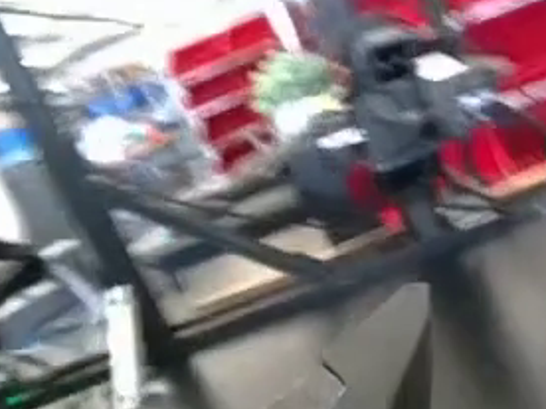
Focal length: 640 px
Please determine how far apart the surface at column 165, row 24 and the surface at column 511, row 323 are. Use mm. Answer in JSON. -> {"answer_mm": 2771}
I'd like the distance from the camera to the surface at column 236, row 398. Use mm. Answer in JSON. -> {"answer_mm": 649}
What is the depth value of the surface at column 511, row 323 in mm? Answer in JSON. -> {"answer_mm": 525}
Need depth of the surface at column 165, row 24 from the camera. Use mm. Answer in JSON. -> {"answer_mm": 3059}
Who is nearer to the camera, the surface at column 517, row 344 or the surface at column 299, row 95? Answer in JSON. -> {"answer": "surface at column 517, row 344"}
Compute the depth of the surface at column 479, row 360 in camera coordinates. Use mm. Answer in JSON. -> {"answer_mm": 495}
what is distance between the surface at column 236, row 398 and the surface at column 317, row 218
Use mm. Answer in JSON. -> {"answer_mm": 582}
